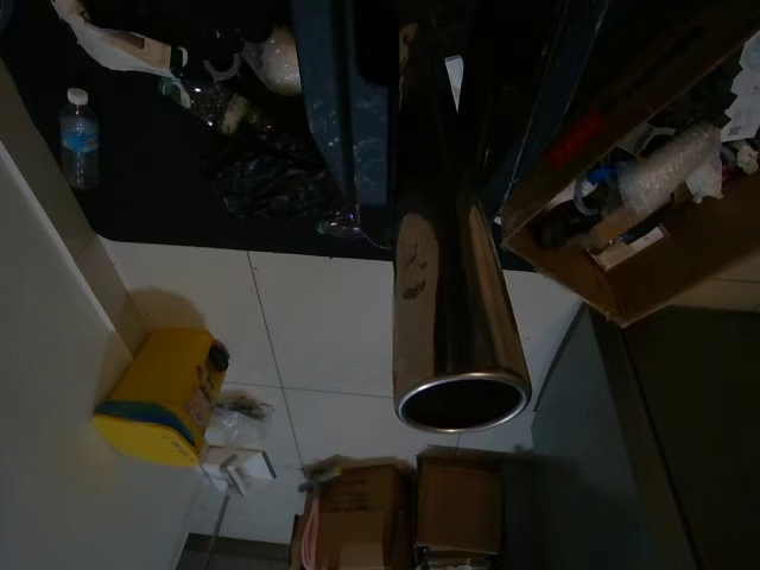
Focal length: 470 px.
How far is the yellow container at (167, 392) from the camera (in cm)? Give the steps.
Real size ≈ 20.4 cm
Edge pixels: (122, 380), (214, 406)
Size in pixels = √((214 − 122)² + (406 − 380)²) = 96 px
Distance from the camera = focal length × real size ÷ size in pixels = 470 × 20.4 ÷ 96 = 99.9 cm
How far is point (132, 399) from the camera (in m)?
0.957
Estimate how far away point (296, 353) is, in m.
1.103
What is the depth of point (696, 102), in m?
0.533
